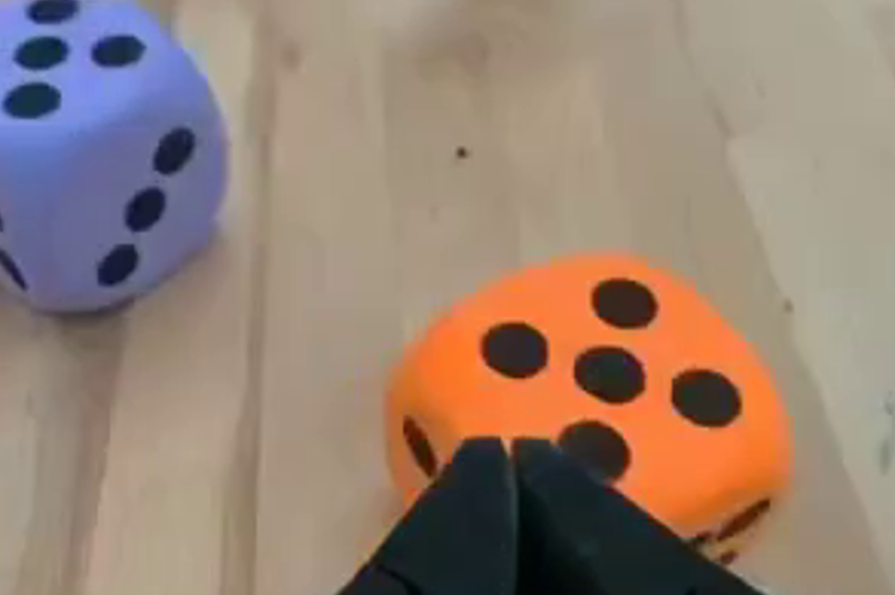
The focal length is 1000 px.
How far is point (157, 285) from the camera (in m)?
0.350
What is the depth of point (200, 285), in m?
0.352
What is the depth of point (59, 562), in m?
0.284
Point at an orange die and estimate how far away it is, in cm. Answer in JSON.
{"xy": [581, 355], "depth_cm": 23.8}
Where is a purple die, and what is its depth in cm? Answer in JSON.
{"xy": [59, 111], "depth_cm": 28.9}
